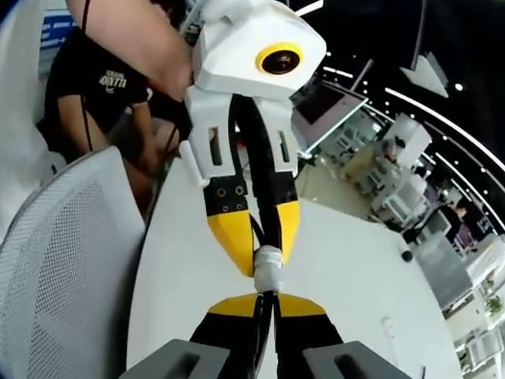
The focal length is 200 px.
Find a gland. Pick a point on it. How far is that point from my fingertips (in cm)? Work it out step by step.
Where the fingertips would meet: at (265, 288), depth ≈ 12.5 cm
Gland: at (269, 269), depth ≈ 12.2 cm
Forward = object depth - fingertip depth = 12.2 - 12.5 = -0.3 cm
Right of the fingertips ≈ 0.3 cm
Down from the fingertips ≈ -1.5 cm
Straight-line distance = √(forward² + right² + down²) = √((-0.3)² + 0.3² + (-1.5)²) = 1.6 cm
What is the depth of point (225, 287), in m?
0.32
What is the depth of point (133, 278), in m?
0.27
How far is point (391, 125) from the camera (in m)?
4.59
